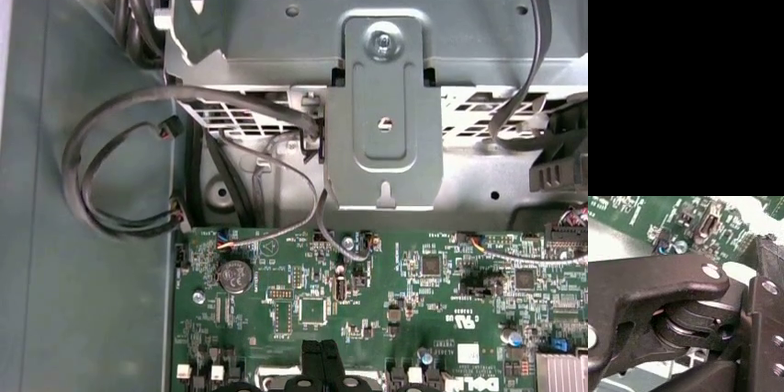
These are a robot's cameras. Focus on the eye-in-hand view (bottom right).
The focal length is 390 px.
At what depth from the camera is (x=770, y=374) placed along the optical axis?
79 mm

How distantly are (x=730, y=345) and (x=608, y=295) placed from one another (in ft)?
0.121

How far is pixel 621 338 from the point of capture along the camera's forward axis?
0.324 ft

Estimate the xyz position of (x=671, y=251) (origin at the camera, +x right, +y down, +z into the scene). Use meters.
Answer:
(-0.008, -0.026, 0.238)

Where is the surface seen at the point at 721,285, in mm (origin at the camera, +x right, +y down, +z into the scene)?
(10, -3, 111)

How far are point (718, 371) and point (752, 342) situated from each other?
0.011m

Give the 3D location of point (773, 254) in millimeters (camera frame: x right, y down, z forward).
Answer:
(34, -16, 151)

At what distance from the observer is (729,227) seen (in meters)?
0.224

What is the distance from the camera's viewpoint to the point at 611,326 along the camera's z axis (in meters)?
0.078

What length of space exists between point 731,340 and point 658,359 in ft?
0.070

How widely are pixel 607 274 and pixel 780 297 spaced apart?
5.4 centimetres

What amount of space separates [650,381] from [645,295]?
0.098m

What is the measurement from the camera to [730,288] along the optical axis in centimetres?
12.1

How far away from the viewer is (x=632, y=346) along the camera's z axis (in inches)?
4.13

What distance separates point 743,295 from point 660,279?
3.0 cm

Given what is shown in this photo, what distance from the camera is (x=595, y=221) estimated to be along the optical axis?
0.814ft

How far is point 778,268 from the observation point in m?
0.141

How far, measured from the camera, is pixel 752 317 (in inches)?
3.92
